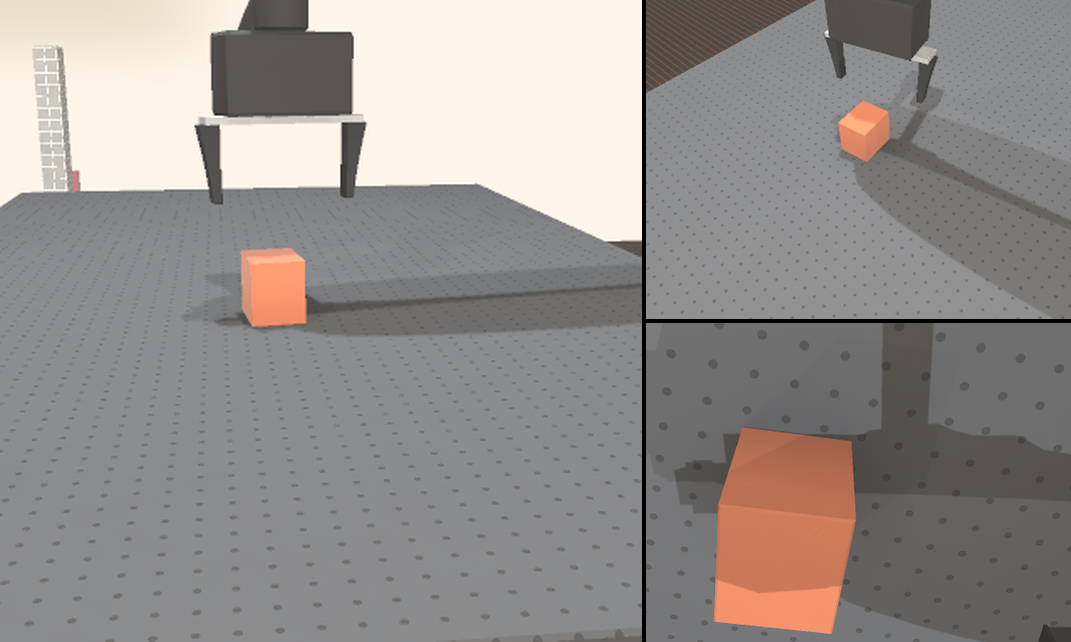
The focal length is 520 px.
**Question:** Estimate the distance between the camera and the spot at pixel (973, 517).
A. 22.0 cm B. 12.1 cm
**Answer:** A

**Question:** the spot at pixel (850, 483) vs the spot at pixel (950, 568), which is further away
A. the spot at pixel (950, 568) B. the spot at pixel (850, 483)
**Answer:** A

**Question:** Check whether the distance from the camera to the block near (784, 531) is below 9.8 cm.
A. No B. Yes
**Answer:** A

